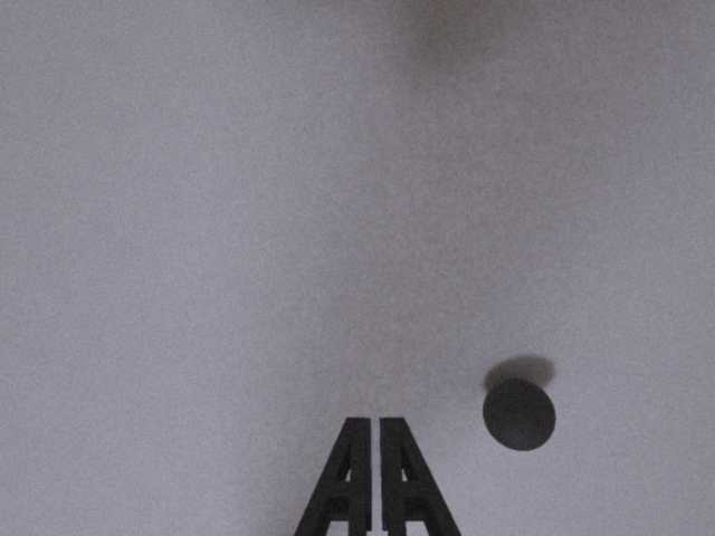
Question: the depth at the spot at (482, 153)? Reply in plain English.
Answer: The depth of the spot at (482, 153) is 19.6 cm.

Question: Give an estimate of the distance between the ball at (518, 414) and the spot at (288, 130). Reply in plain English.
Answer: In the real scene, the ball at (518, 414) and the spot at (288, 130) are separated by 20.1 cm, point to point.

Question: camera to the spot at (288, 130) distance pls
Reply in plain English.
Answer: In camera coordinates, the spot at (288, 130) has a depth of 18.9 cm.

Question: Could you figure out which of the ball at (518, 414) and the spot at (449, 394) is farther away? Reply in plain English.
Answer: Comparing the spot at (449, 394) and the ball at (518, 414), the more distant object is the spot at (449, 394).

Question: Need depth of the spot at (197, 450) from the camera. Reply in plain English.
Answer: From the viewpoint of this photo, the spot at (197, 450) is 33.9 cm away.

